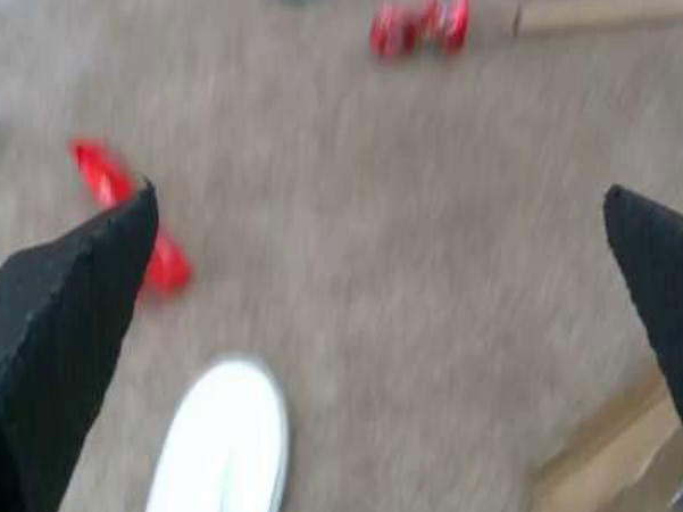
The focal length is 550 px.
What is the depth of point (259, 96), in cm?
68.6
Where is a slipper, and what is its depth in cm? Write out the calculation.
Location: (218, 484)
Endpoints: (158, 460), (283, 489)
Size in pixels = sqrt((283 - 158)^2 + (489 - 460)^2) = 128 px
Physical size: about 10.5 cm
Distance from the camera = focal length * physical size / size in pixels = 550 * 10.5 / 128 = 45.1 cm
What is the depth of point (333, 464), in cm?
43.6
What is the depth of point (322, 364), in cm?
48.3
